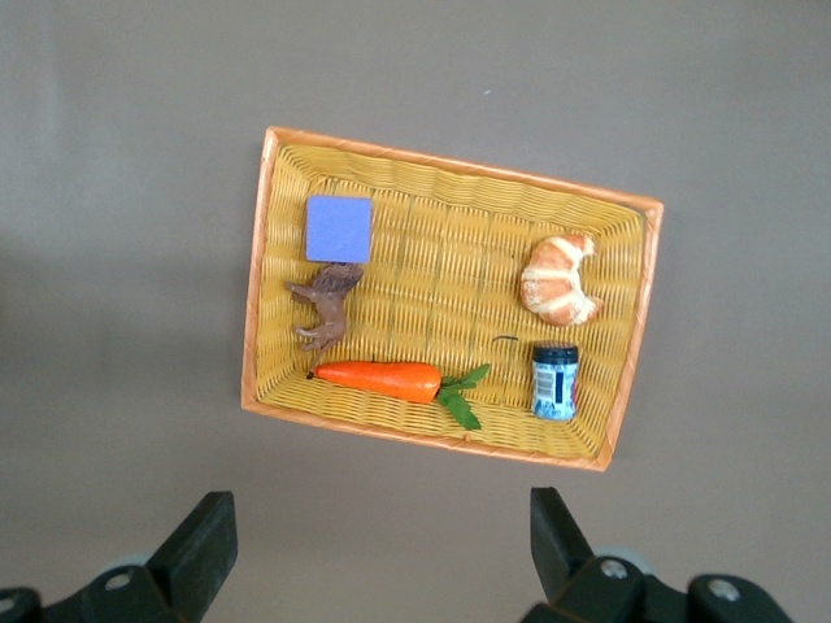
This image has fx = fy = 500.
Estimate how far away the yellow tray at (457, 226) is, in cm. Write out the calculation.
Physical span ≈ 39.6 cm
Opposite edges: (251, 268), (641, 339)
Apparent span = √((641 - 251)² + (339 - 268)²) = 396 px
Depth = focal length × physical span / apparent span = 500 × 39.6 / 396 = 50.0 cm
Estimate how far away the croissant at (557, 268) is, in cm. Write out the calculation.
Physical span ≈ 9.0 cm
Opposite edges: (553, 238), (565, 324)
Apparent span = √((565 - 553)² + (324 - 238)²) = 87 px
Depth = focal length × physical span / apparent span = 500 × 9.0 / 87 = 51.7 cm
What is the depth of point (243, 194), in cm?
54.1
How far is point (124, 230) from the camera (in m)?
0.542
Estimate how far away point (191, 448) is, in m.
0.575
